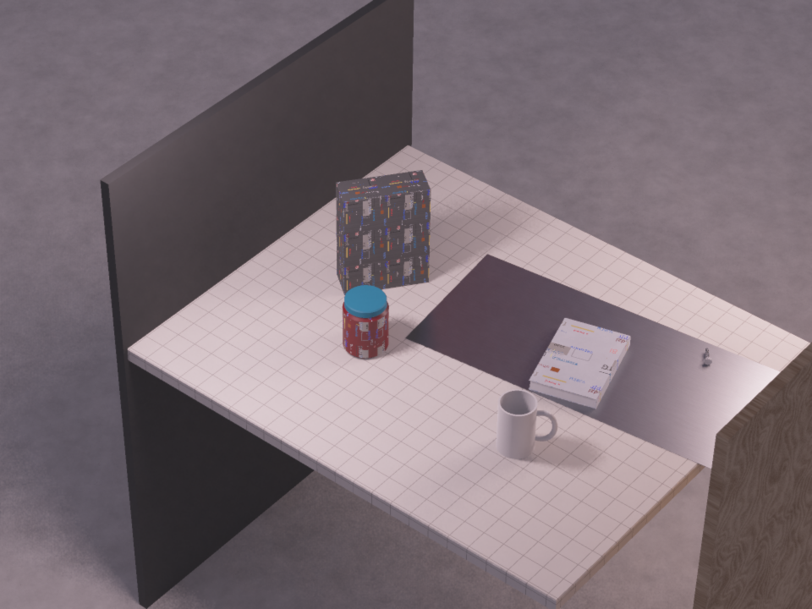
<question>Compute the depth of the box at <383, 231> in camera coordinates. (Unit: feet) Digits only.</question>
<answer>13.9</answer>
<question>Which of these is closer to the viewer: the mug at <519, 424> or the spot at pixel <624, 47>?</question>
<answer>mug at <519, 424></answer>
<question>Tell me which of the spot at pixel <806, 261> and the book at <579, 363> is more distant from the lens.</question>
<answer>spot at pixel <806, 261></answer>
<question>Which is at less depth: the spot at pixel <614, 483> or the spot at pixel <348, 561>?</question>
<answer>spot at pixel <614, 483></answer>
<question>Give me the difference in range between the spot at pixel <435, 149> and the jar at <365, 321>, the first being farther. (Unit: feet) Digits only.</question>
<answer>5.5</answer>
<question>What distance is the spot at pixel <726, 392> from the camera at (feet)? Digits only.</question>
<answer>13.5</answer>
